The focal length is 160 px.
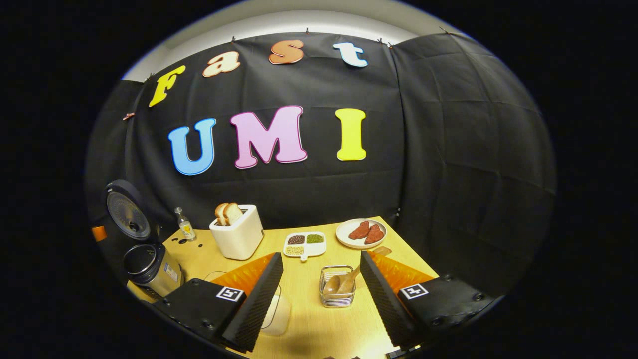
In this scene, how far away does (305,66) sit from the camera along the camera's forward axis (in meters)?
0.681

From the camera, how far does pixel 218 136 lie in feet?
2.120

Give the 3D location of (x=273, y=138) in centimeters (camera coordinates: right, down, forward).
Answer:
(-22.0, -24.0, 71.8)

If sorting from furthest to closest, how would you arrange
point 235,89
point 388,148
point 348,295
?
1. point 388,148
2. point 235,89
3. point 348,295

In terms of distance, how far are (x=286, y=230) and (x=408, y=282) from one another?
676mm

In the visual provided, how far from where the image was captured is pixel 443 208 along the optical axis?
0.698 m

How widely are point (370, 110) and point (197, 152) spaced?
0.997 meters

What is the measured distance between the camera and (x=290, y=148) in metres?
0.749

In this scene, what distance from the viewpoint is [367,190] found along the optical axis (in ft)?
2.960

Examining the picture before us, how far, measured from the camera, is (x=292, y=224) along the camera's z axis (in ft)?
2.711

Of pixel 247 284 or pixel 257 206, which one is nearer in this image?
pixel 247 284

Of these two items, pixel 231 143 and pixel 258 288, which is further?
pixel 231 143

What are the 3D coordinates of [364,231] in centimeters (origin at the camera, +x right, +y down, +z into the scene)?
(17.2, 21.5, 59.3)

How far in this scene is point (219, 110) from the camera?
0.614 meters

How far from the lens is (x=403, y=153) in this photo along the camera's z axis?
0.933m

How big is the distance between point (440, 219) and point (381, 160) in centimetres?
53.7

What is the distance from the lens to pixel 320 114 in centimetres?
75.9

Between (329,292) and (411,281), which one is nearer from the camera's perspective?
(411,281)

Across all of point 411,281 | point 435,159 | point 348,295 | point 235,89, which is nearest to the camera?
point 411,281

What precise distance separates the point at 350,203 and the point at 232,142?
0.724 m

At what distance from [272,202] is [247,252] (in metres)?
0.343

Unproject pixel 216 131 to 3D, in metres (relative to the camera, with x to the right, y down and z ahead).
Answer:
(-0.514, -0.288, 0.637)

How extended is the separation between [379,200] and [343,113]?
0.616 metres
